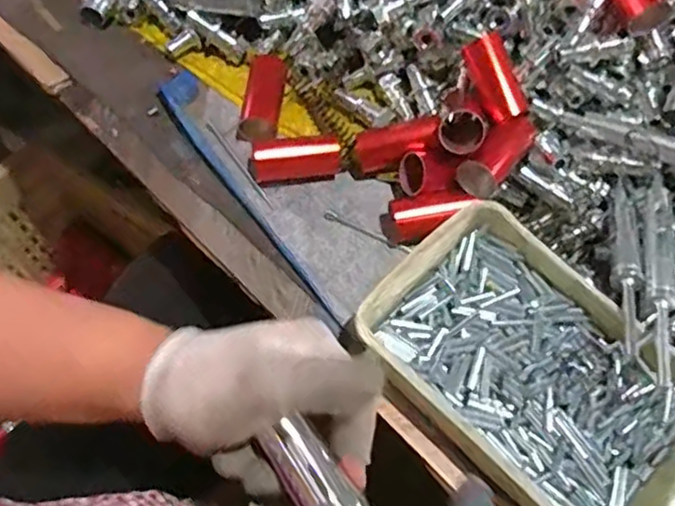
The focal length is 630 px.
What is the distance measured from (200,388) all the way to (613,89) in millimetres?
369

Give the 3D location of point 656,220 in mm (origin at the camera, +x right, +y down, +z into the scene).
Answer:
(211, -21, 421)

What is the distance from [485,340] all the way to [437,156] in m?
0.133

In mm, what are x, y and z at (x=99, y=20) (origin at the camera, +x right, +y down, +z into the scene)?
(-195, -190, 514)

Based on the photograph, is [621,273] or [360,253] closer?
[621,273]

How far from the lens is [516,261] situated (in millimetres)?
431

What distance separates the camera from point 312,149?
1.497 feet

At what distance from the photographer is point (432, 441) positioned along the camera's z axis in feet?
1.288

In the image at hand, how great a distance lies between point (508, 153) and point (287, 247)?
6.51 inches

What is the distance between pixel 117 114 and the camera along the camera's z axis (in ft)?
1.576

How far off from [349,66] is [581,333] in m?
0.270

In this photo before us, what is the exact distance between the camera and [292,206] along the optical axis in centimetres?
45.7

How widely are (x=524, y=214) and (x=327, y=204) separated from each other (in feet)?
0.477

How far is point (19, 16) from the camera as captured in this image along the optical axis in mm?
510

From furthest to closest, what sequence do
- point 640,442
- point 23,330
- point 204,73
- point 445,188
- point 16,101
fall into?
point 16,101, point 204,73, point 445,188, point 640,442, point 23,330

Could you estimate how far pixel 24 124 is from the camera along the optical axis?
3.750 feet

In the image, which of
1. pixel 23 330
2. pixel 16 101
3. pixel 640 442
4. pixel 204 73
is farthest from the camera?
pixel 16 101

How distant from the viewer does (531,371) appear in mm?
393

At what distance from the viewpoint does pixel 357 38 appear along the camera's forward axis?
496 mm

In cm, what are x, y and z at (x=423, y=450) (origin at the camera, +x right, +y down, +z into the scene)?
(5.3, 12.3, 38.9)

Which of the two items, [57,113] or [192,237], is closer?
[192,237]

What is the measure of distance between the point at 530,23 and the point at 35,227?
70.9 cm
